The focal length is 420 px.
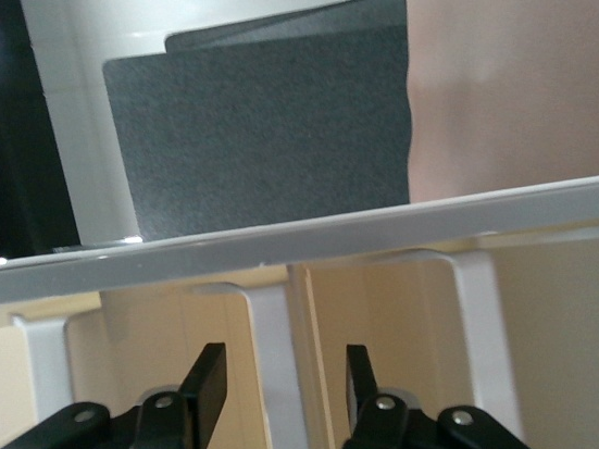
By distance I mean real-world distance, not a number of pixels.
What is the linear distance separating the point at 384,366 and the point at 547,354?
0.105 m

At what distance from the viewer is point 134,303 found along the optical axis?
0.569 feet

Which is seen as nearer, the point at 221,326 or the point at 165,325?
the point at 165,325

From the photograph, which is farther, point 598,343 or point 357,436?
point 598,343

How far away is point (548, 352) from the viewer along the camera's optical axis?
0.682 feet

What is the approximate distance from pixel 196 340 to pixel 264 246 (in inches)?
5.39

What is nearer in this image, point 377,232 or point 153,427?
point 153,427

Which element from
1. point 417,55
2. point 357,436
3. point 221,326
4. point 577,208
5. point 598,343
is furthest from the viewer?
point 417,55

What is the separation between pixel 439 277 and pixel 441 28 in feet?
1.045

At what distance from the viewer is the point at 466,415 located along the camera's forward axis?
106mm

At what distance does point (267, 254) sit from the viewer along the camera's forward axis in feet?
0.424

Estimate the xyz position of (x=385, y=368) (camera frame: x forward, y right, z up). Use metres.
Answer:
(0.283, 0.058, -0.097)

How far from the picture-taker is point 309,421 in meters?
0.130

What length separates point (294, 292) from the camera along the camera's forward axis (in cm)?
13.5

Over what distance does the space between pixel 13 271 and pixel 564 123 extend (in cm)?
25.3

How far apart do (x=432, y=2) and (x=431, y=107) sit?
9.8 cm

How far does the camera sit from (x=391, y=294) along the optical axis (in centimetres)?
27.4

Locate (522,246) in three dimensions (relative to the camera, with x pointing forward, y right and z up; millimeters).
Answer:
(143, 77, -8)

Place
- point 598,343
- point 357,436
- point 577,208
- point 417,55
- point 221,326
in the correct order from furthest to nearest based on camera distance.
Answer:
point 417,55 > point 221,326 > point 598,343 > point 577,208 > point 357,436

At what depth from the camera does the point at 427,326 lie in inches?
5.92

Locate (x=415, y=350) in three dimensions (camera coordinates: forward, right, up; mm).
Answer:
(155, 43, -47)

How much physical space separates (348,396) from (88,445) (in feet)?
0.270

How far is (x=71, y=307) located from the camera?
0.138 meters
